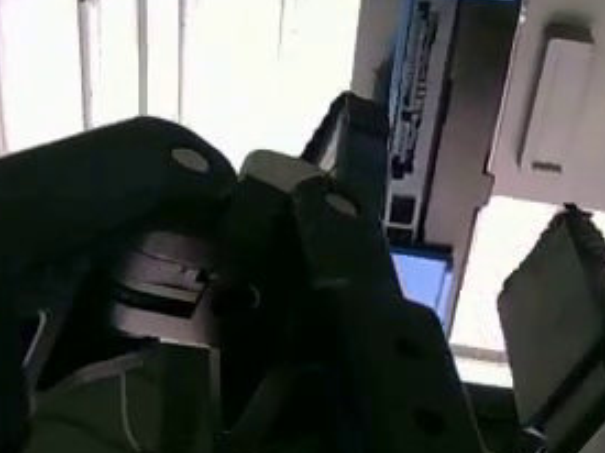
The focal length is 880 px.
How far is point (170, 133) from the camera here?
0.365ft

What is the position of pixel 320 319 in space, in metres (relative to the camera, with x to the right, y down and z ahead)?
(0.002, 0.010, 0.093)

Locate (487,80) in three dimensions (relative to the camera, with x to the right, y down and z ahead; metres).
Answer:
(0.040, -0.031, 0.185)

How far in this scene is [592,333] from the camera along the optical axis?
0.12 metres

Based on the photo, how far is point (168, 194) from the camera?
10.0 cm

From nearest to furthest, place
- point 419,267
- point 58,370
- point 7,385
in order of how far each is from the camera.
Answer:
point 7,385, point 58,370, point 419,267

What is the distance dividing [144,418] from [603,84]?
1.32 m

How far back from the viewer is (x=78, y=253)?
89 millimetres

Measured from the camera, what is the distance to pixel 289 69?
1.174ft

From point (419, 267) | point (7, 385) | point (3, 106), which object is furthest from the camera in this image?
point (3, 106)

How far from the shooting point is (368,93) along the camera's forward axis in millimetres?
350

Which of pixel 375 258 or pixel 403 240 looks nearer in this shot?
pixel 375 258

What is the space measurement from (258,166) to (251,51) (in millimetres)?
242

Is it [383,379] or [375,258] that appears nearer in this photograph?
[383,379]

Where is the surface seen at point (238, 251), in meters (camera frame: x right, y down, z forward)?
(-0.007, 0.003, 0.106)

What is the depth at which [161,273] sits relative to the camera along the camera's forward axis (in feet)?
0.34

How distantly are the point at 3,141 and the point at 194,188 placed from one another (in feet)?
1.03

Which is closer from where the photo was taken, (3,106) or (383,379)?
(383,379)

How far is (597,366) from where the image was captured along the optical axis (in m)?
0.12

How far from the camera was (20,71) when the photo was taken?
1.234ft

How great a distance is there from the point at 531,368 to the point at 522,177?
233 millimetres

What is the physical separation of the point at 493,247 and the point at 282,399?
30.4cm

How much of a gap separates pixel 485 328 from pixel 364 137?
0.29 m
